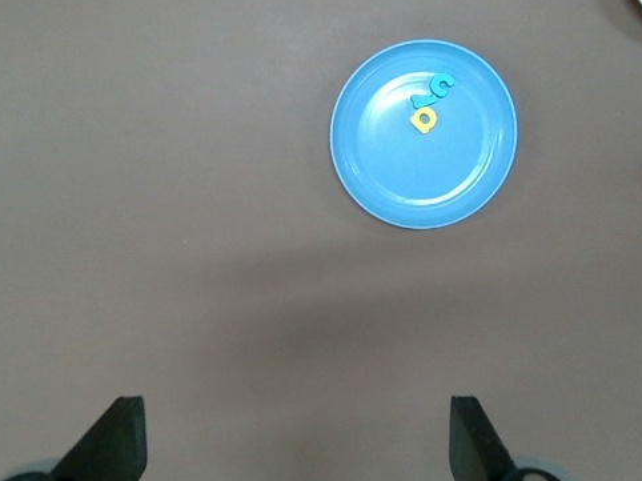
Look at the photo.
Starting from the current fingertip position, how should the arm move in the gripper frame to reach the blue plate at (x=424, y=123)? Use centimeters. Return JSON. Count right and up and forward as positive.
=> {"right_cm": 10.8, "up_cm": 12.3, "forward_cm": 40.0}
